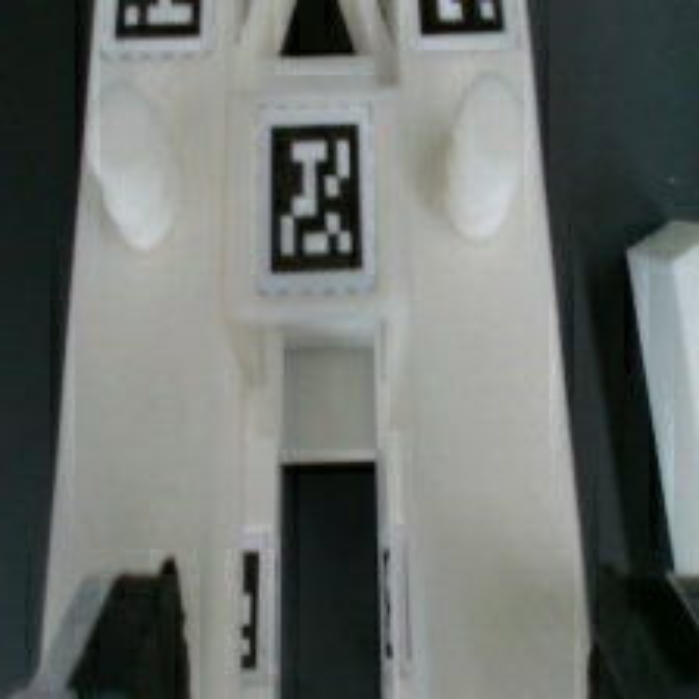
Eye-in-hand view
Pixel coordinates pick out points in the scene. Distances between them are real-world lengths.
Question: dist point (625, 51) to point (372, 70)? Roughly is fine. Don't use digits.
Answer: Five inches

Question: dist point (588, 388) to point (616, 176)? Roughly is fine. Don't use digits.
Answer: Two inches

Question: dist point (338, 229) to point (35, 104)? Roughly is fine. Don't use digits.
Answer: Six inches

Question: Work out whether point (338, 229) or point (35, 104) is the more distant one.
Answer: Point (35, 104)

